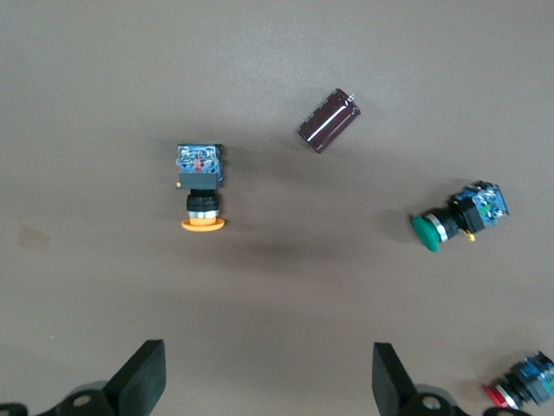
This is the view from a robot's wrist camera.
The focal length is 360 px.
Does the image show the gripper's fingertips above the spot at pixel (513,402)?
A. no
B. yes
B. yes
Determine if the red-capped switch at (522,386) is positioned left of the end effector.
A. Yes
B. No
B. No
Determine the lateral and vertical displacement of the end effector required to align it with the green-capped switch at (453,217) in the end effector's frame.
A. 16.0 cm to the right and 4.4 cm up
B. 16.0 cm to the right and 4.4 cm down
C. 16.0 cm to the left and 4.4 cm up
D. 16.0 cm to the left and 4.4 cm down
A. 16.0 cm to the right and 4.4 cm up
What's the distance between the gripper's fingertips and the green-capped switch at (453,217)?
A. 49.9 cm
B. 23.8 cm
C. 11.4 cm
B. 23.8 cm
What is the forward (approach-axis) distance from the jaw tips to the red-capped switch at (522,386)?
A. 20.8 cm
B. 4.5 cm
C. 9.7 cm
A. 20.8 cm
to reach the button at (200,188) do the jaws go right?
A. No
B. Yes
A. No
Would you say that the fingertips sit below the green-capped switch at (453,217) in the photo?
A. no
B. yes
B. yes
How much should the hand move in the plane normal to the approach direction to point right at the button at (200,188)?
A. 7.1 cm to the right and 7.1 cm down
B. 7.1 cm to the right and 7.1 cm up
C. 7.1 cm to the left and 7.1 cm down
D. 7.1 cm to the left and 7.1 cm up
D. 7.1 cm to the left and 7.1 cm up
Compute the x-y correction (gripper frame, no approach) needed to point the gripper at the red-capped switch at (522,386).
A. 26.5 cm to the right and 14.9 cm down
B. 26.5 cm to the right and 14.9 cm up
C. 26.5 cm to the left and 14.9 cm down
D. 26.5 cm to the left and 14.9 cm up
A. 26.5 cm to the right and 14.9 cm down
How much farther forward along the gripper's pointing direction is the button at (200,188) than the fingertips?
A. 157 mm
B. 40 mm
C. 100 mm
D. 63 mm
A. 157 mm
